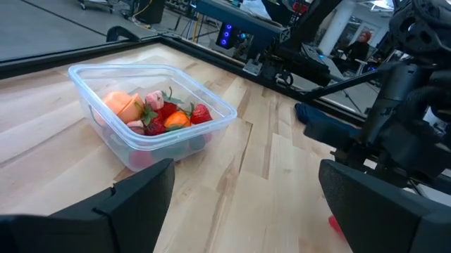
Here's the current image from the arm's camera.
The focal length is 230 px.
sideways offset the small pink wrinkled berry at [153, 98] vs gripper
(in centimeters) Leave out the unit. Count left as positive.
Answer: 11.7
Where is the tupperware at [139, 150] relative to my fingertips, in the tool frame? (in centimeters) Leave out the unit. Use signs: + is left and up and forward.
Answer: (9.6, -4.0, 10.5)
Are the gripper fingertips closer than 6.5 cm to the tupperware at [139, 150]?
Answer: nope
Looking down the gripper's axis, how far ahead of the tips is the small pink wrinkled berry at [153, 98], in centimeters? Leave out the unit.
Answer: 22.7
